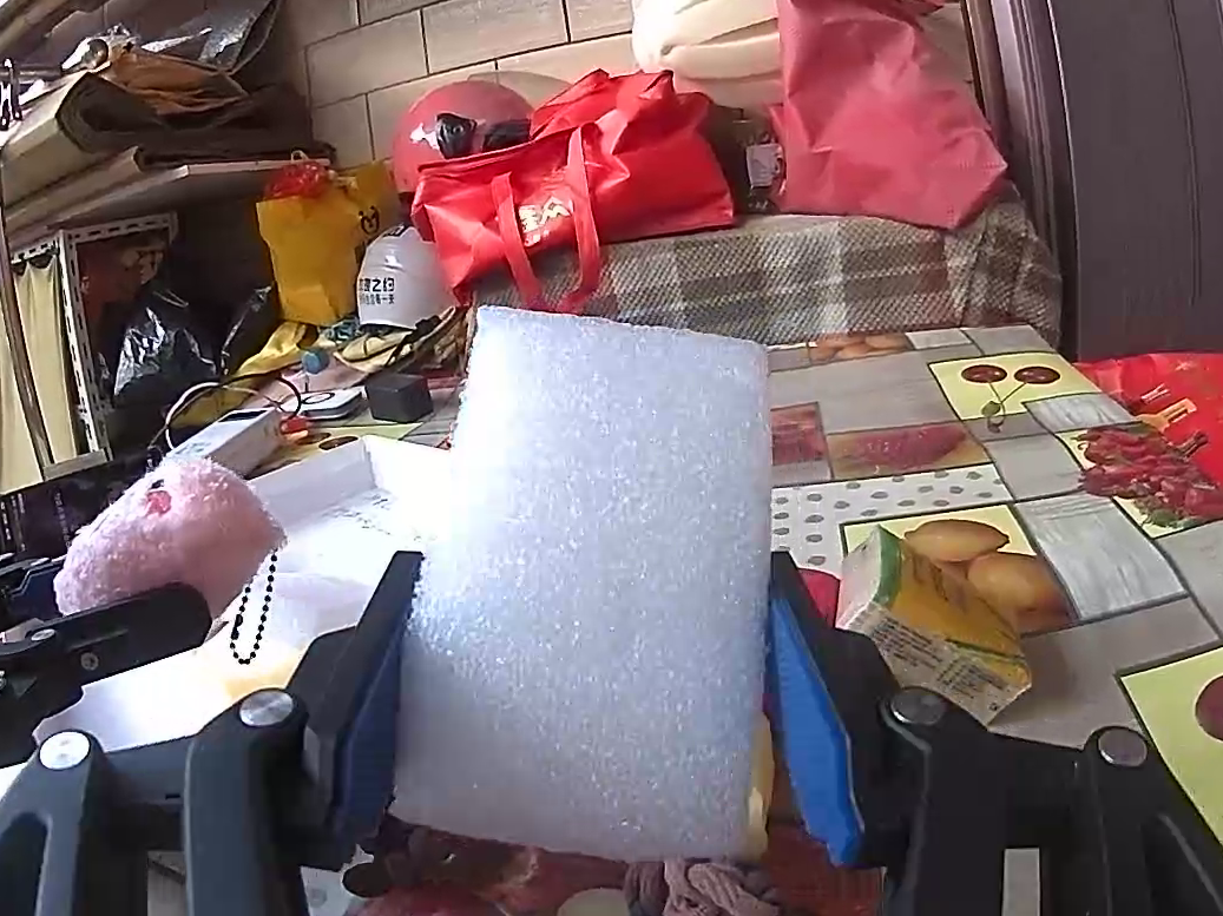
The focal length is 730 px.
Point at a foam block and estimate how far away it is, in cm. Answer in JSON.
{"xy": [584, 652], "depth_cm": 9.7}
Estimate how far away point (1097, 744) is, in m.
0.06
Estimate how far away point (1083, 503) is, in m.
0.33
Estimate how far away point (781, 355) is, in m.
0.70
